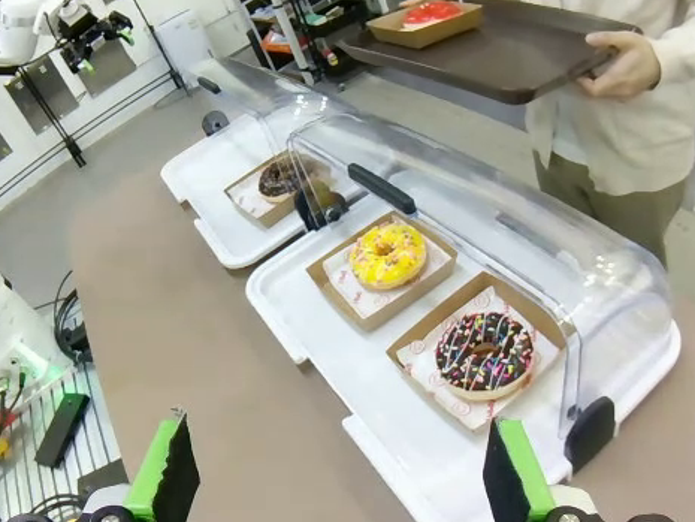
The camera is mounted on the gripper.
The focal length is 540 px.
- point (508, 129) depth (from camera): 232.9 centimetres
- point (606, 135) depth (from camera): 73.3 centimetres
- point (15, 184) depth (from camera): 372.3 centimetres
- point (268, 5) depth (from camera): 342.3 centimetres
